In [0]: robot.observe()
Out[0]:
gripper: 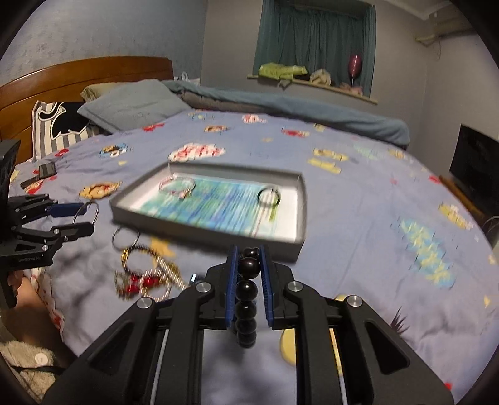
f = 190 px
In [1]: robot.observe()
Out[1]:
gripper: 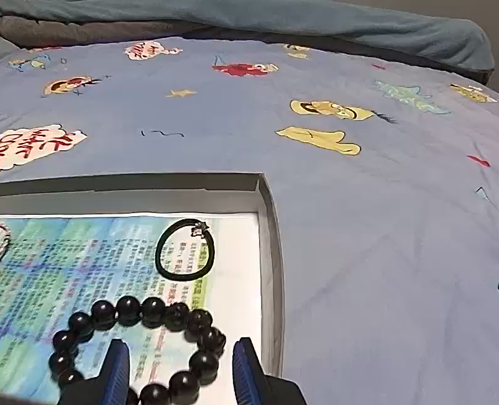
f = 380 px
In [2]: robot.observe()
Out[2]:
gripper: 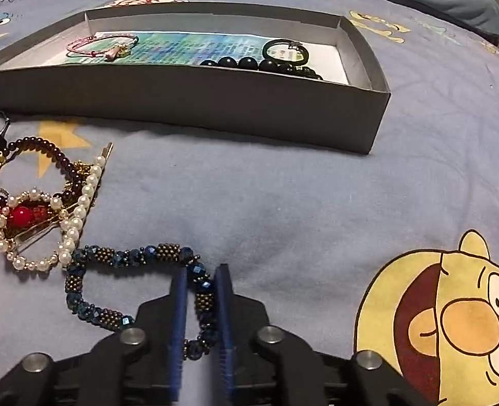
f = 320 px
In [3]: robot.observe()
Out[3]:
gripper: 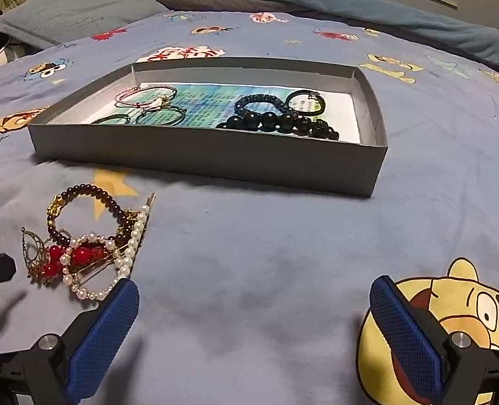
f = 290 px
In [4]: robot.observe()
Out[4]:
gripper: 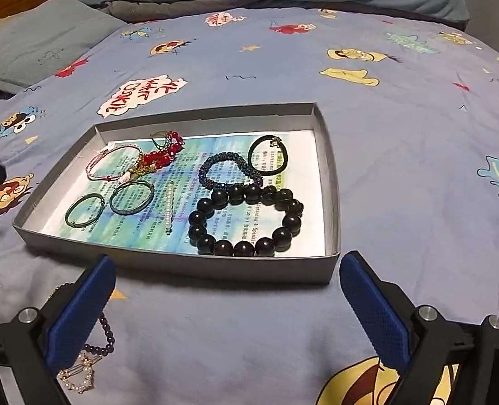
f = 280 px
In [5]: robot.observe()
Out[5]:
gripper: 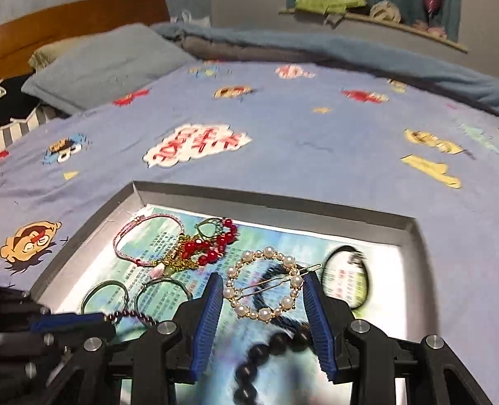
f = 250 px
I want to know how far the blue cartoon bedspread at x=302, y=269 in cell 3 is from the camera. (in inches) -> Around 5.4 inches
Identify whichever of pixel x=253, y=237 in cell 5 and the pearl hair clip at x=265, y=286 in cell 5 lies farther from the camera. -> Pixel x=253, y=237 in cell 5
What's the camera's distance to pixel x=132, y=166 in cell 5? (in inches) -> Around 13.8 inches
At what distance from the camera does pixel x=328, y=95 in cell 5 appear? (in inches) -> Around 23.2 inches
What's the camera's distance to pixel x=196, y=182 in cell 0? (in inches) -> Around 15.1 inches
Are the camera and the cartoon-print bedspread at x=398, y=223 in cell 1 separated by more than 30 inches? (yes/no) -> No
